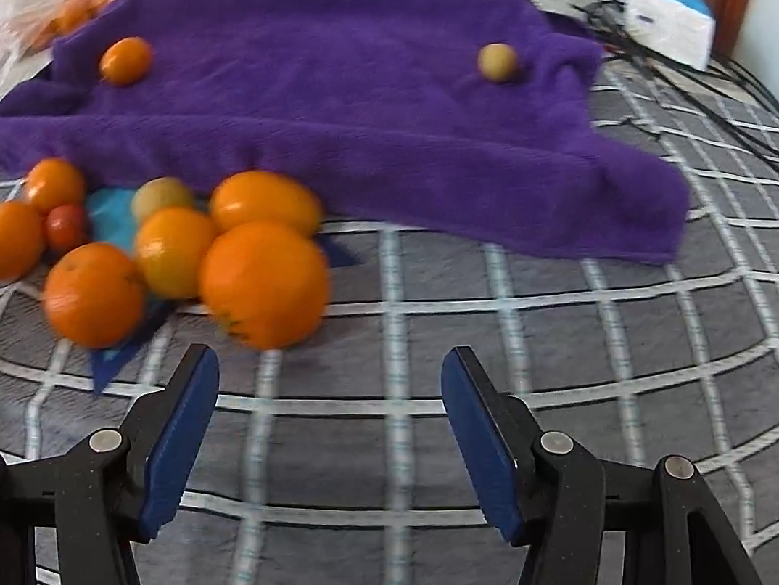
the biggest orange located at (261, 277) width estimate: 1.7 in
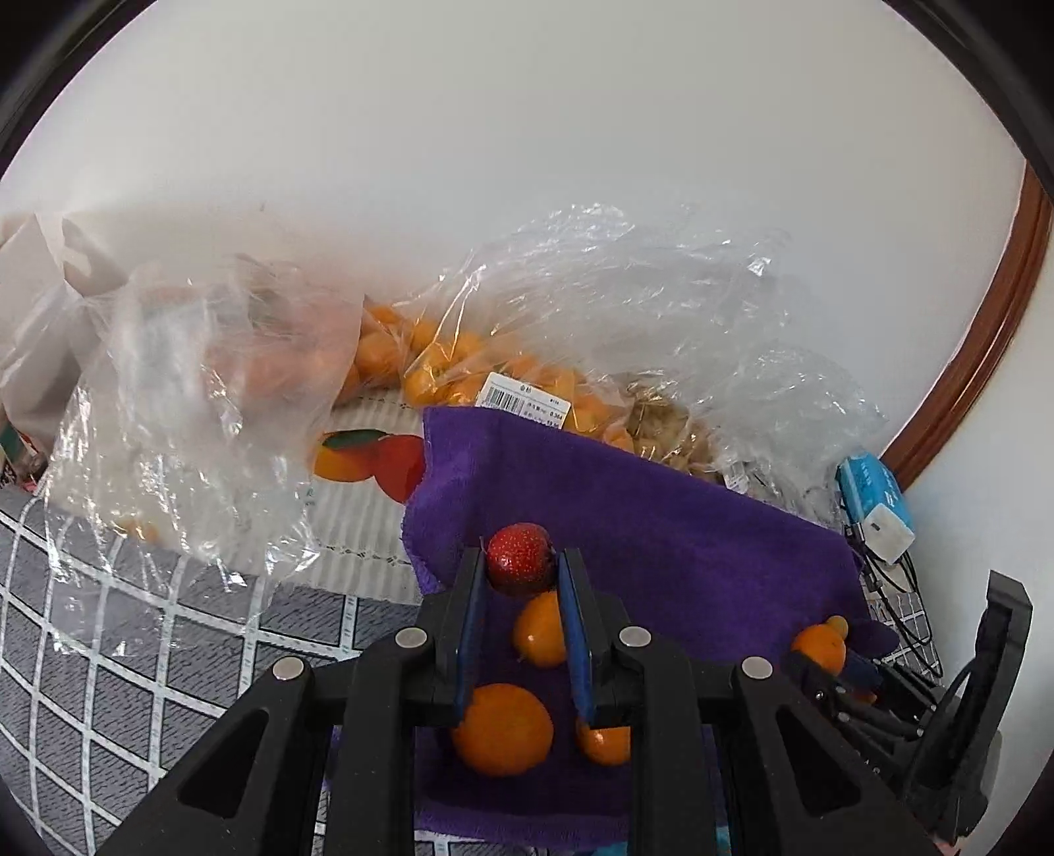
the small red strawberry located at (521, 563) width estimate: 0.8 in
